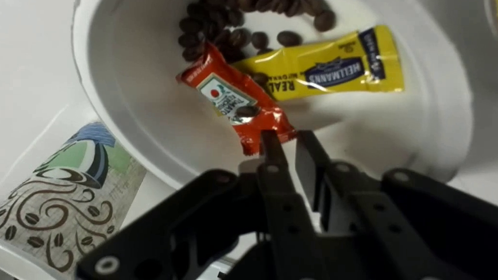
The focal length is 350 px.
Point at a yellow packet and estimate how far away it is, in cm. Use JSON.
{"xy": [351, 64], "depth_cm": 15.3}
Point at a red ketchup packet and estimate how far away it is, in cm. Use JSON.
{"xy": [242, 100], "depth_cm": 18.0}
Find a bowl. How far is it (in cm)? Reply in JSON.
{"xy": [383, 131], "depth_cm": 16.5}
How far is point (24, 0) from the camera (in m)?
0.220
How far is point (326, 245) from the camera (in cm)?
9.0
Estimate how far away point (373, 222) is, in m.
0.091
